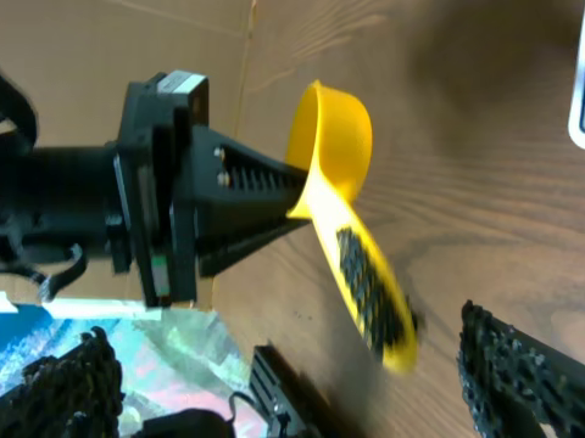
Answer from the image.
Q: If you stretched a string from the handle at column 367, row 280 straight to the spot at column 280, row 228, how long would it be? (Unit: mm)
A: About 98 mm, straight-line.
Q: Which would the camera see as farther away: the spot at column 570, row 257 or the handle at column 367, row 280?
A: The spot at column 570, row 257 is farther.
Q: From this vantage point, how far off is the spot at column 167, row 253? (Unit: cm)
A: Estimated at 17.5 cm.
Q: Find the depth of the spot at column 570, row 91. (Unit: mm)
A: 210 mm or so.
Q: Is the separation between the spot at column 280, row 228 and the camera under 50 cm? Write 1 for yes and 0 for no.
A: 1
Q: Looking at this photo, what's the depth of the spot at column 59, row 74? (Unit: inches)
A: It's about 27.7 in away.
